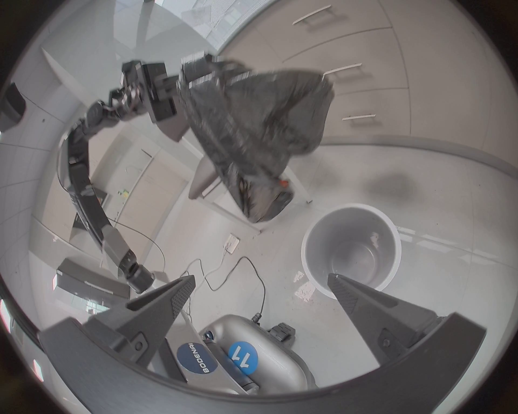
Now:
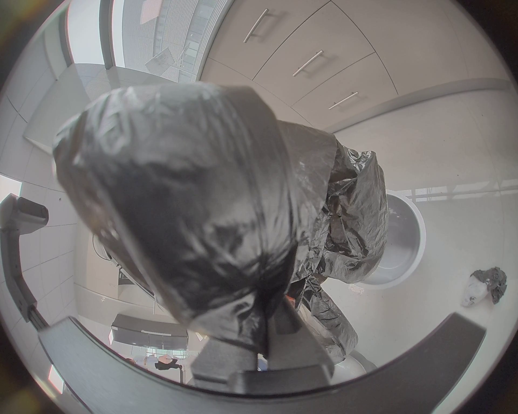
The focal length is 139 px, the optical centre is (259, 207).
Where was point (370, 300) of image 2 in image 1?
[320, 309]
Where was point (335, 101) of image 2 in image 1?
[351, 115]
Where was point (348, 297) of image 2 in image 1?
[300, 300]
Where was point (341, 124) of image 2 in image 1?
[346, 138]
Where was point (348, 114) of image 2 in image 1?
[357, 132]
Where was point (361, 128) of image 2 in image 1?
[362, 149]
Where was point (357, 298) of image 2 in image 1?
[308, 303]
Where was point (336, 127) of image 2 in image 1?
[339, 139]
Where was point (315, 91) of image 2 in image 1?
[337, 97]
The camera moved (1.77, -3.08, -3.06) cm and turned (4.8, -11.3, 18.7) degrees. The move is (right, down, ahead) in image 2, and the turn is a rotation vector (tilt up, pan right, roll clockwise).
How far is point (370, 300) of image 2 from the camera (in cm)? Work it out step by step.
In image 1: (320, 309)
Lens distortion: too large to triangulate
Estimated depth: about 35.7 cm
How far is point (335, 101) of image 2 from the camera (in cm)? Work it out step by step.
In image 1: (351, 115)
Lens distortion: too large to triangulate
Estimated depth: about 47.9 cm
